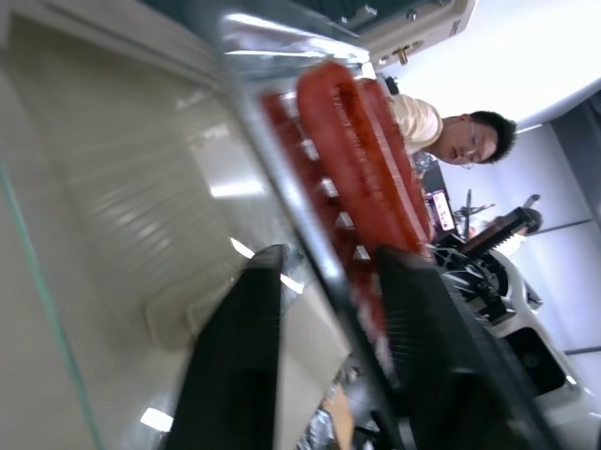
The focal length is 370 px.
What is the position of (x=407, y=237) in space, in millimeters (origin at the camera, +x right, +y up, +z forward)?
(31, -3, 109)

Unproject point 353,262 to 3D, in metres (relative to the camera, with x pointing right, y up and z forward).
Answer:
(0.015, -0.010, 0.104)

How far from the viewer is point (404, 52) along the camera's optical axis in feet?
0.994

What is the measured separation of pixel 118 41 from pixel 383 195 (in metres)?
0.133

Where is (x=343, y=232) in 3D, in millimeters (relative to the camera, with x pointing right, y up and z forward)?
(12, -1, 106)

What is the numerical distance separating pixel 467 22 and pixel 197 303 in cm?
28.2

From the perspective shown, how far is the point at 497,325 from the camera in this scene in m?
0.213

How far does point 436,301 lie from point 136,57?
169 millimetres

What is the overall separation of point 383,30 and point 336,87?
209 millimetres

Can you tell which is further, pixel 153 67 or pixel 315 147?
pixel 153 67

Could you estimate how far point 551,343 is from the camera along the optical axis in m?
0.197

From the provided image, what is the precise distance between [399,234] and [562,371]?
15.1cm

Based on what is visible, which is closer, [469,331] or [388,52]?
[469,331]

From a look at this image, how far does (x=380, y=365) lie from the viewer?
9.0 centimetres

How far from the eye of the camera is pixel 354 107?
11.2 cm

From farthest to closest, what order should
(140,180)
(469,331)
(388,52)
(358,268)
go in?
(388,52), (140,180), (358,268), (469,331)

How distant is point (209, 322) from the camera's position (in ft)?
0.232

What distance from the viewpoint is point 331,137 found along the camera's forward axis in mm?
106

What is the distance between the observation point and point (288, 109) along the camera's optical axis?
0.352ft

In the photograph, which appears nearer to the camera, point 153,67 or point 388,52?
point 153,67

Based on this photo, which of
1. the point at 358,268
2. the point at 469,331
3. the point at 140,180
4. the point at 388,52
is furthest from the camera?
the point at 388,52

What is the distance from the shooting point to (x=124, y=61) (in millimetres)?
163

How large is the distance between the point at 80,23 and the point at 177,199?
0.078m
